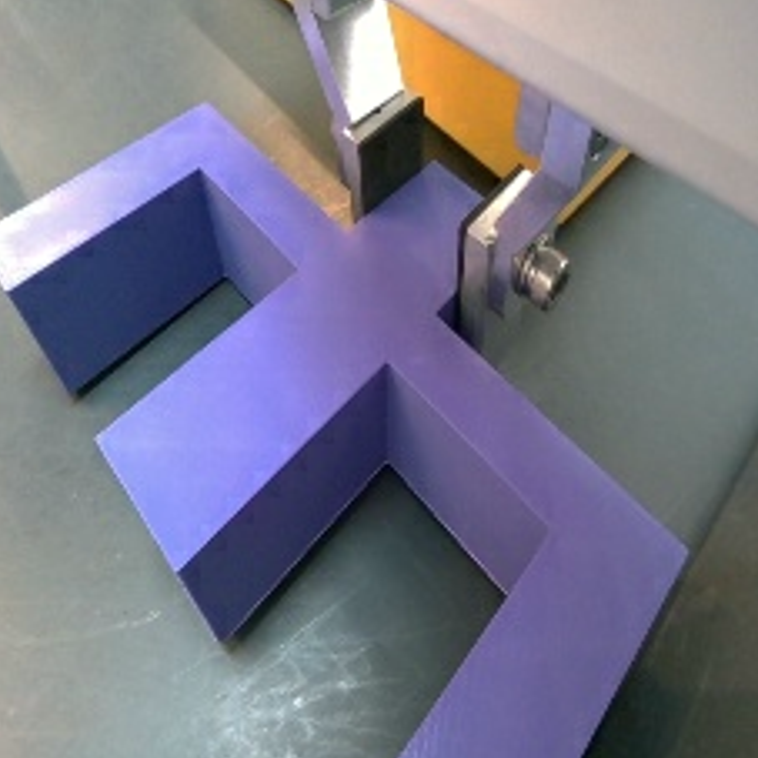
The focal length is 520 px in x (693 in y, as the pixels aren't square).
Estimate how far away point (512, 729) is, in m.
0.09
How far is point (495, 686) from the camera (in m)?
0.09
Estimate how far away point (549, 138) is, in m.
0.12
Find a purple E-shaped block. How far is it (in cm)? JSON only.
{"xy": [348, 365], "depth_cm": 12.2}
